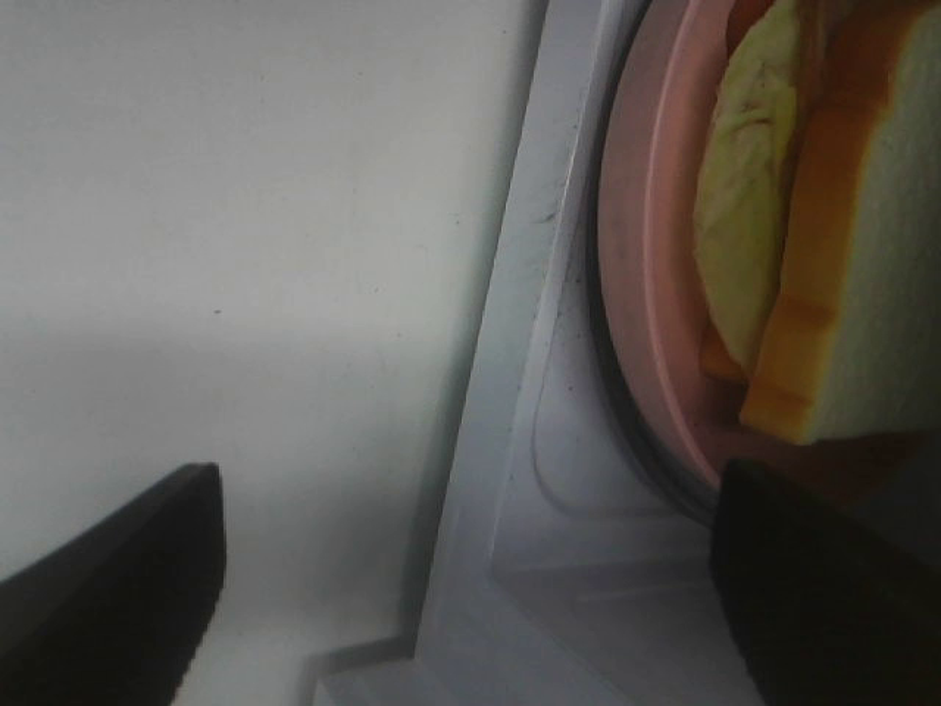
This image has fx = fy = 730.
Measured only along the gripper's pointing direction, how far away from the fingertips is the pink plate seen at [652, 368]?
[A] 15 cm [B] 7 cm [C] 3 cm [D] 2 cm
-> [B]
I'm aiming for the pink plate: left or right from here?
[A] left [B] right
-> [B]
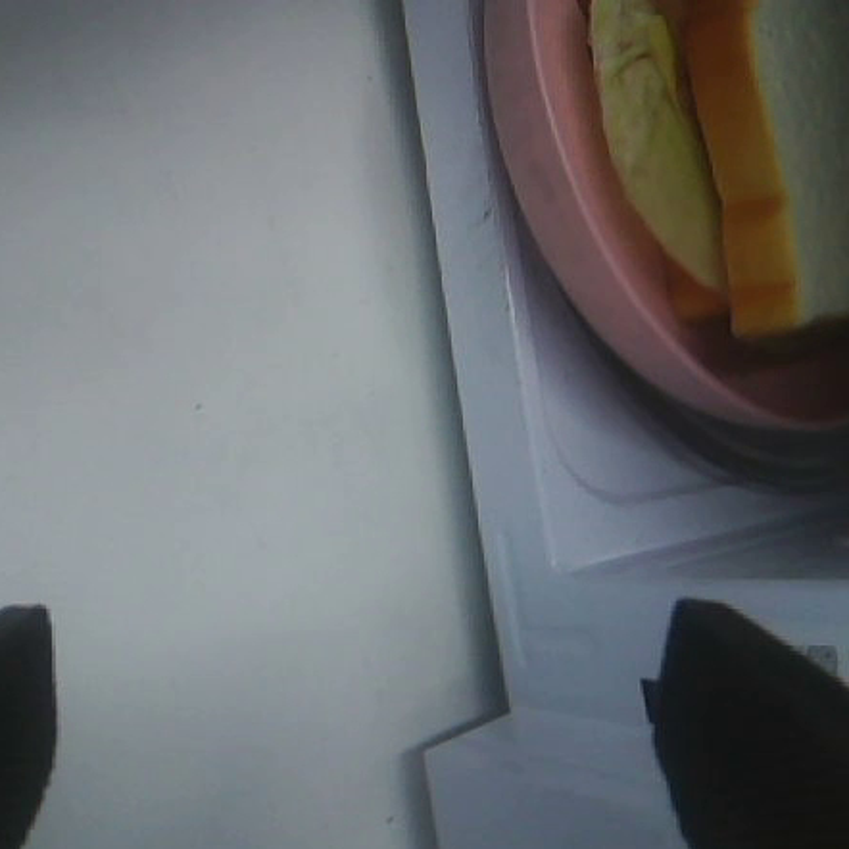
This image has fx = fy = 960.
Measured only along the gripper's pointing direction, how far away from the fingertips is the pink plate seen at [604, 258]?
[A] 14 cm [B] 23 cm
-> [A]
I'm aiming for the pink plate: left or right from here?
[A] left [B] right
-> [B]
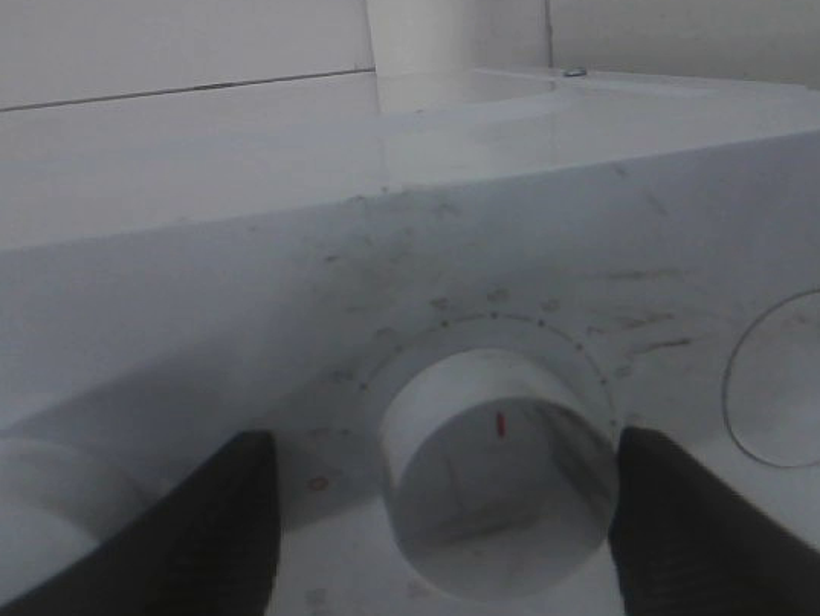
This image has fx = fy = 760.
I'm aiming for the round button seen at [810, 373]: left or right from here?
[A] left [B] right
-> [B]
